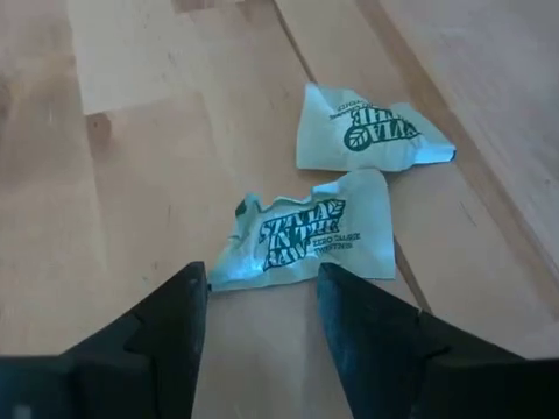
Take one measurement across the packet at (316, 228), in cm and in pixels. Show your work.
Actual span: about 4.9 cm
Endpoints: (232, 234), (390, 223)
Span in pixels = sqrt((390 - 232)^2 + (234 - 223)^2) = 158 px
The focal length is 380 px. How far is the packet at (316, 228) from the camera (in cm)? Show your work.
Distance from the camera = focal length * actual span / span in pixels = 380 * 4.9 / 158 = 11.8 cm
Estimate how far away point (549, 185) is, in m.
0.125
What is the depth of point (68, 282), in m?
0.111
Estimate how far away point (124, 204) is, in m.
0.122
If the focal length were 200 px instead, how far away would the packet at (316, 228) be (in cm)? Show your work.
Distance from the camera = focal length * actual span / span in pixels = 200 * 4.9 / 158 = 6.2 cm
